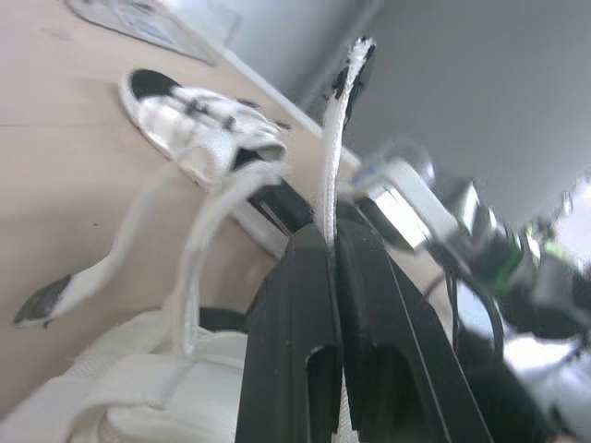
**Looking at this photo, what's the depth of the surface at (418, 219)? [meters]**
0.180 meters from the camera.

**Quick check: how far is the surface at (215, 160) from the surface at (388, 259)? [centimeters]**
About 26.3 centimeters.

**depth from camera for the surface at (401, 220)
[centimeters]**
It's 18.2 centimeters away.

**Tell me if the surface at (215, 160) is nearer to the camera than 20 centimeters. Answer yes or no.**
no

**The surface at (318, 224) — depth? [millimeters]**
83 millimeters or so.

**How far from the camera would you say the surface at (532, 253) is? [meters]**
0.324 meters, roughly.

